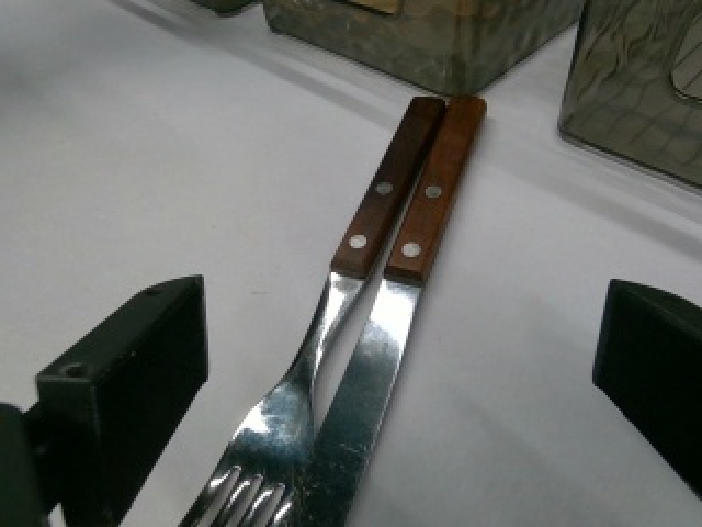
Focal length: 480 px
[request] Camera distance of the knife at x=345, y=442? Say it as you would aloud.
[reply] twelve centimetres
[request] At what distance from the camera does the wooden handle at x=415, y=247 appear? Say it as you would aloud.
[reply] fifteen centimetres
[request] Compute the norm of the vector from the wooden handle at x=415, y=247 to the knife at x=345, y=442. Say it as you would aloud.
[reply] six centimetres
[request] Does the wooden handle at x=415, y=247 surpass 2.6 centimetres in width? True or false?
[reply] false
